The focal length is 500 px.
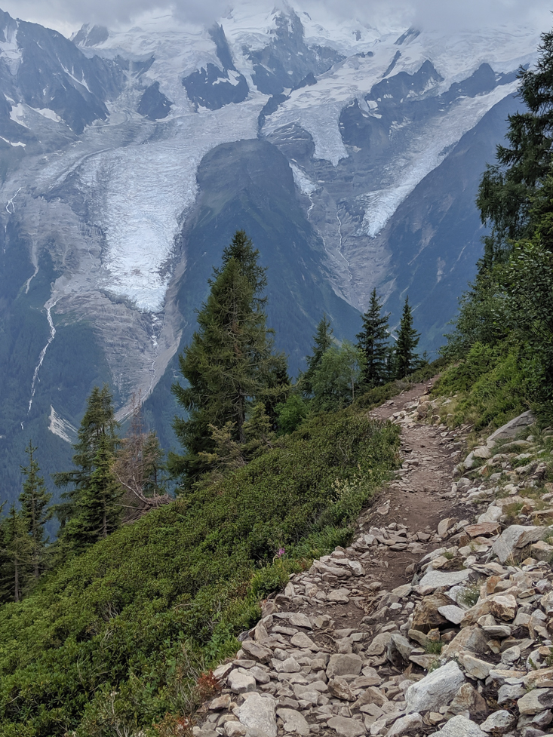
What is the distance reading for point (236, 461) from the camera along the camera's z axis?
76.8 ft

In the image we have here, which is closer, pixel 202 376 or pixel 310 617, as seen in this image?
pixel 310 617

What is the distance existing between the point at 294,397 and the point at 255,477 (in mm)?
21354

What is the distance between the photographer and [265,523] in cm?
1064

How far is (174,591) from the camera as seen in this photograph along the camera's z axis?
9.58 meters

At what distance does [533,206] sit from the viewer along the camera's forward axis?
24710 millimetres

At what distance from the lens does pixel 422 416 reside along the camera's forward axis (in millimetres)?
17145

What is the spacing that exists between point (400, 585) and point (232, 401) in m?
21.0

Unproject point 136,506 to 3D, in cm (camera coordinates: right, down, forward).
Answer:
(-752, 741, 2612)

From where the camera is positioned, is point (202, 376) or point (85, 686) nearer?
point (85, 686)

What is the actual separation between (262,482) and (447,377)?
10.00 m

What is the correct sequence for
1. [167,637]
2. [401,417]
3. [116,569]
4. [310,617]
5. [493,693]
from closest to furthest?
[493,693] → [310,617] → [167,637] → [116,569] → [401,417]

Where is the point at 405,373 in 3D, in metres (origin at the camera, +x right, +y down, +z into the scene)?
(12.59, 0.62, 49.78)

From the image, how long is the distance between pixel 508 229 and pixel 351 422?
19.8 meters

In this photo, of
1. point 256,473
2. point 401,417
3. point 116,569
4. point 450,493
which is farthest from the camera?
point 401,417

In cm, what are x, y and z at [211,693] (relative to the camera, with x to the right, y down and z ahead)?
(-68, 338, 506)

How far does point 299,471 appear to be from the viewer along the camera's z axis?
1309 cm

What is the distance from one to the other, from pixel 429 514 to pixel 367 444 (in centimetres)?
474

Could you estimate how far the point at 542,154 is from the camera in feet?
90.9

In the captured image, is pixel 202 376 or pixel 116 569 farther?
pixel 202 376

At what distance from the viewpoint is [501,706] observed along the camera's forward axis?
3.85m

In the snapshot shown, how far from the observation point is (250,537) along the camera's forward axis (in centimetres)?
1041

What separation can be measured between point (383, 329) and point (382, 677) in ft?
160
